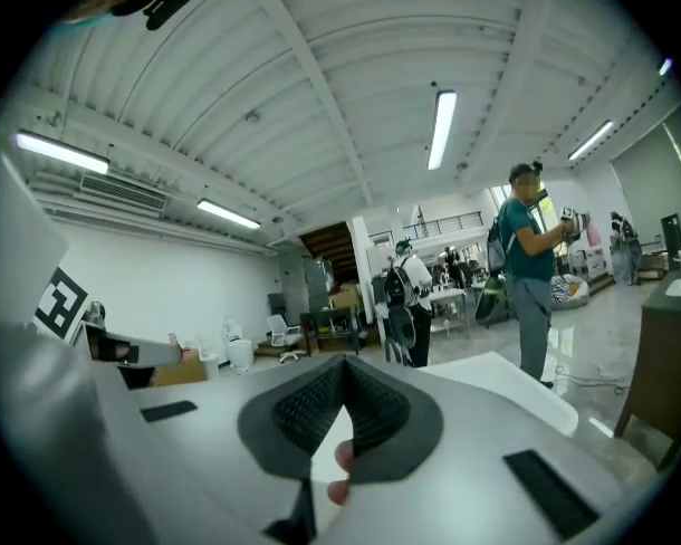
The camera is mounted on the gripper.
I'd like to know the distance between the surface at [274, 325] and the surface at [375, 338]. Answer in m. A rough figure will do.
2.0
Straight-line distance, the surface at [199, 311] to the surface at [280, 308] (m)? A rough figure will do.
2.3
How far does the surface at [325, 166] lie from the point of view of this shot (m)? A rough figure will do.
2.2
